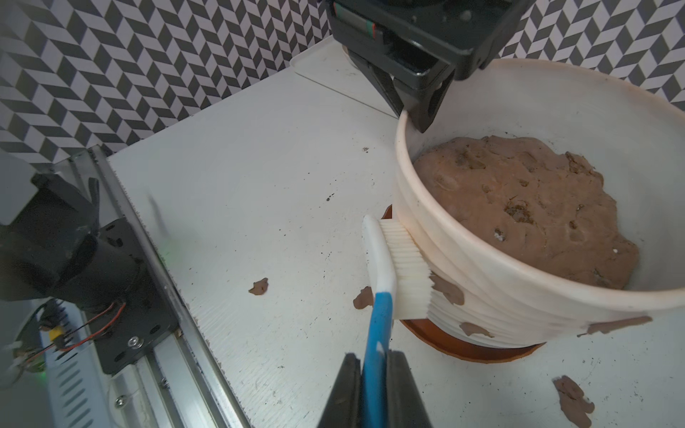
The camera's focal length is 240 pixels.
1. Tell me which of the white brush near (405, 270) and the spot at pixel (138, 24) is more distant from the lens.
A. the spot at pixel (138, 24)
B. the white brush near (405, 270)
A
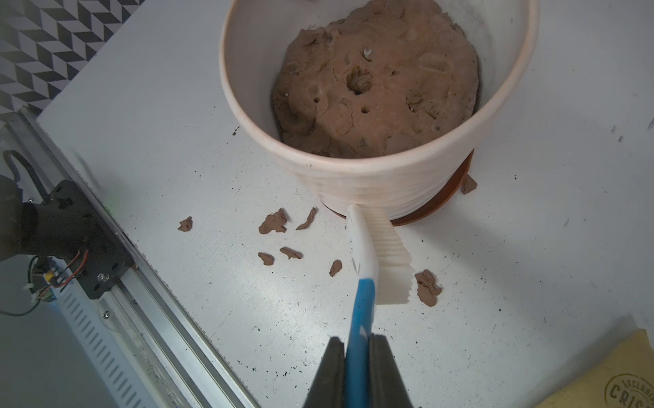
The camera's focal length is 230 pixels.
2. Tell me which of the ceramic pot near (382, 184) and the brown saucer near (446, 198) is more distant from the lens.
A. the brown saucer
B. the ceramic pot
A
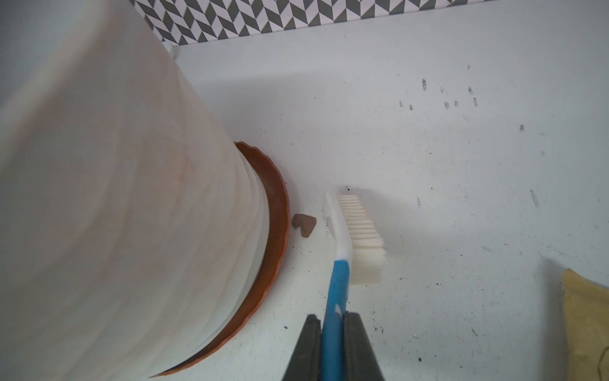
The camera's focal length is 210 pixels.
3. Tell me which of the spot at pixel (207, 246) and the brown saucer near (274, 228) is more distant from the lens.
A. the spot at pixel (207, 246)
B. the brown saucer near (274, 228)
B
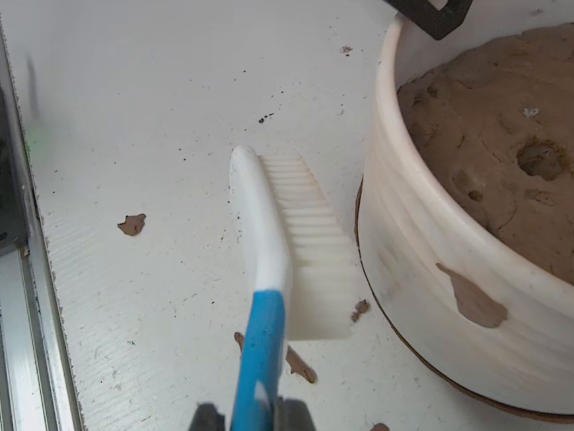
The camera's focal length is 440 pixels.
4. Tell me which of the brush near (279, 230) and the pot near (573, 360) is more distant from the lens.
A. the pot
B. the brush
A
